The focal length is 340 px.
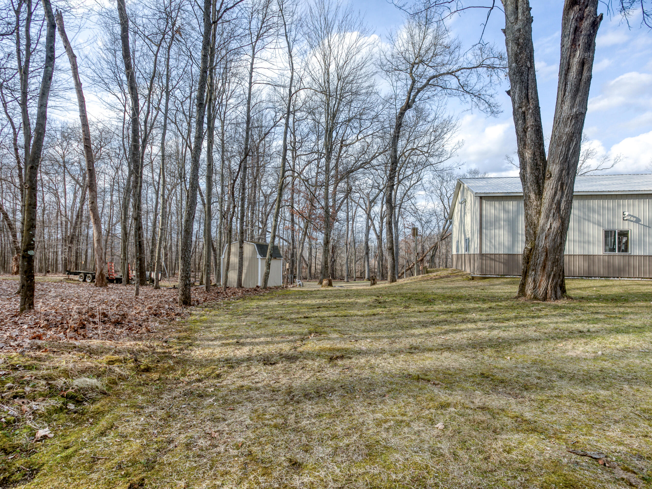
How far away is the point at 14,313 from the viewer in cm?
596

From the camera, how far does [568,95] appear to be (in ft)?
21.2

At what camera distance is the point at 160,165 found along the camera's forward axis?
19.2 metres

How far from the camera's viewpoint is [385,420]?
7.72 feet

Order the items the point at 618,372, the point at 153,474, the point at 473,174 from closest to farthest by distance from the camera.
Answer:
the point at 153,474, the point at 618,372, the point at 473,174

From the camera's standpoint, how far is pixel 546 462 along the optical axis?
1786 mm

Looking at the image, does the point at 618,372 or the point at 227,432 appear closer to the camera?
the point at 227,432

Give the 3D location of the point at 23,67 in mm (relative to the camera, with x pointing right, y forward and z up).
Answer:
(-7734, 8973, 4536)

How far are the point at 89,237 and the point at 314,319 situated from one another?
37.4 meters

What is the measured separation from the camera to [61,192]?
32.2 m

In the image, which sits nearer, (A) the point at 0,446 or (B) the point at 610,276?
(A) the point at 0,446

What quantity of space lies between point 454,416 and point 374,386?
78cm

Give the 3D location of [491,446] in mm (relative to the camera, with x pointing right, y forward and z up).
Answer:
(984, 1963, -1201)

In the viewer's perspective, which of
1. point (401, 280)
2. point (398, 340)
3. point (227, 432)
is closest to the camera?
point (227, 432)

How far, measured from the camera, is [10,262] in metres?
37.2

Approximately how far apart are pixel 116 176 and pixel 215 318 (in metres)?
25.8

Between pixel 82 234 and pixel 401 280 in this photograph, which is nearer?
pixel 401 280

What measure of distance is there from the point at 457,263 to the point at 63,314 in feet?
58.6

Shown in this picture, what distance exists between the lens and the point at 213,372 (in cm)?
348

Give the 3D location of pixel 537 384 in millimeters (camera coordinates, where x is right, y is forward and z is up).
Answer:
(1887, 2922, -1250)

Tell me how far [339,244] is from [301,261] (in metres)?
16.0

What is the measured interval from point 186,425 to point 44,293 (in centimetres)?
928

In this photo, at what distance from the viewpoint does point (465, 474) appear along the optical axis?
5.65ft
